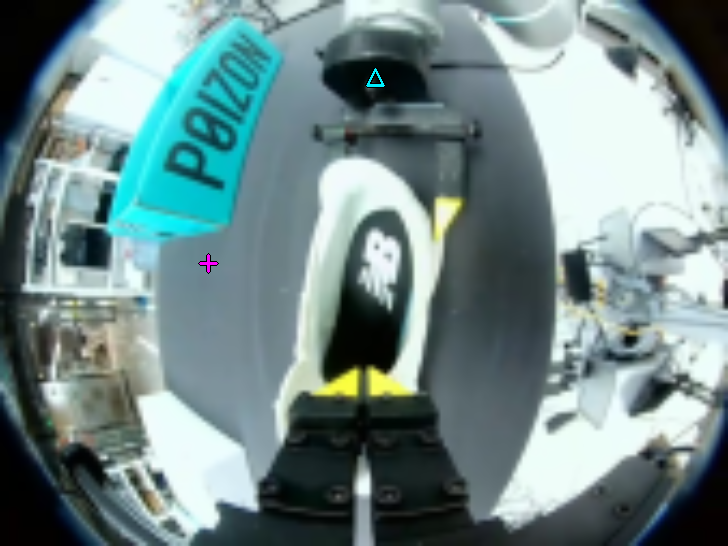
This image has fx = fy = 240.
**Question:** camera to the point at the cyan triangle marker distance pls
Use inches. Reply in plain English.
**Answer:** Maybe 4.5 inches.

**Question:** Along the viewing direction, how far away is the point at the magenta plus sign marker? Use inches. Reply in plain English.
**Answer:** That's 12.7 inches.

